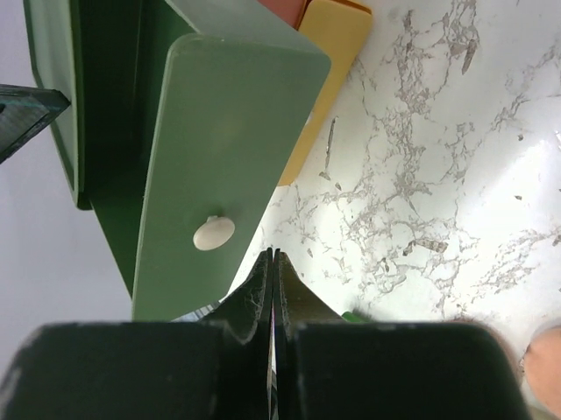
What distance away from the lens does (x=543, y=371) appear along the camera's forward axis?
20.9 cm

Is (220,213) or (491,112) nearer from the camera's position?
(220,213)

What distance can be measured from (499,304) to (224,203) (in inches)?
8.03

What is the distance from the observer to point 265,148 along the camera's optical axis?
0.153 metres

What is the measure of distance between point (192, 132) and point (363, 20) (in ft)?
0.698

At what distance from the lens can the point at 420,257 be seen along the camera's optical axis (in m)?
0.279

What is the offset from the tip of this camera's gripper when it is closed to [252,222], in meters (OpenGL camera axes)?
(-0.013, 0.014, -0.046)

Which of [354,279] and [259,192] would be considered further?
[354,279]

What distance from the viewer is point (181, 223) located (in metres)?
0.157

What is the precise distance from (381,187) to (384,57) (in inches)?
4.23

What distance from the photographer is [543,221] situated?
0.683 ft

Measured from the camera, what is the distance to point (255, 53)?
0.113 m

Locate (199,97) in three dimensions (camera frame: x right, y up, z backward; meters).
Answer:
(-0.026, 0.037, -0.113)

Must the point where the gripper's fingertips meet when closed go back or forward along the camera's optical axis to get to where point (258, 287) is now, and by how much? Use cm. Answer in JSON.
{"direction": "back", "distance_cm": 4.8}

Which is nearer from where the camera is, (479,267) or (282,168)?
(282,168)

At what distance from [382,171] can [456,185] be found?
0.211 ft

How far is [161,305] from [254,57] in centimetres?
15.1

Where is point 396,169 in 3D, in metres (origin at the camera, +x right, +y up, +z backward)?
(0.098, 0.035, -0.285)

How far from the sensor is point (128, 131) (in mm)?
305

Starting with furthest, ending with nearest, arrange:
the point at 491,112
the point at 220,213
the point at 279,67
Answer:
the point at 491,112 > the point at 220,213 > the point at 279,67

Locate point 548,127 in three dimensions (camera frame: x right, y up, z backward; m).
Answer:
(0.158, 0.049, -0.199)

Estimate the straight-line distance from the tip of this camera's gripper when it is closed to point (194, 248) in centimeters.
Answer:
5.1

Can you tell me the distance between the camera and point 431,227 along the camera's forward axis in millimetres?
268

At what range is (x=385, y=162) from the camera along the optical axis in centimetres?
29.3

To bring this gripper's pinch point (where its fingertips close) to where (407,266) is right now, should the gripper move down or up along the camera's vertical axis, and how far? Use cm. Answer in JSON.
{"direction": "down", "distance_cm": 2.7}

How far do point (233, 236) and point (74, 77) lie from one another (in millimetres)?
128

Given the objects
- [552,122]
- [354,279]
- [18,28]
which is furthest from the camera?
[18,28]
